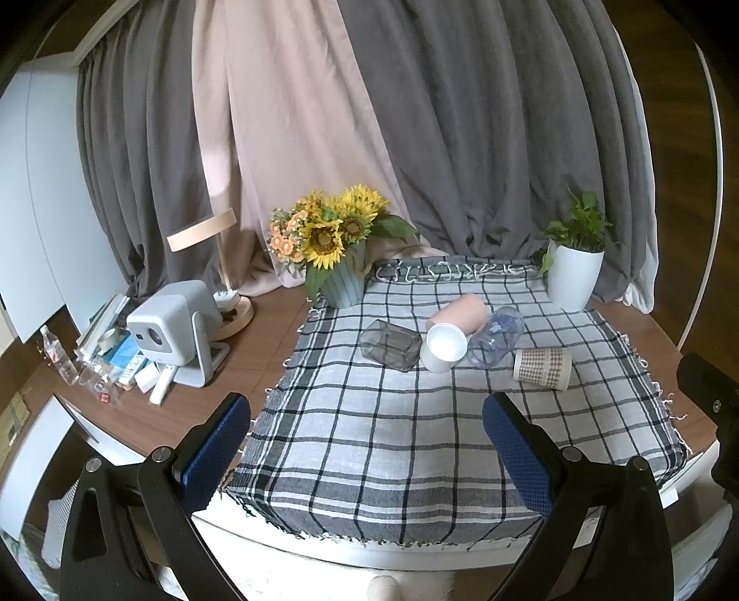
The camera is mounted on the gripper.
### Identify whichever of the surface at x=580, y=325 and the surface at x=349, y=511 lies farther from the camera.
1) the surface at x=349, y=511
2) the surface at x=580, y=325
2) the surface at x=580, y=325

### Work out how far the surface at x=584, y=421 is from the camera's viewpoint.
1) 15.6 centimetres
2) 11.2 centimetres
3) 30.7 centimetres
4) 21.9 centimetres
3) 30.7 centimetres

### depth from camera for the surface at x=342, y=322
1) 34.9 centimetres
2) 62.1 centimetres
2) 62.1 centimetres

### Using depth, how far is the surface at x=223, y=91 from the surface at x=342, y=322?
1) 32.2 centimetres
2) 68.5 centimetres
2) 68.5 centimetres

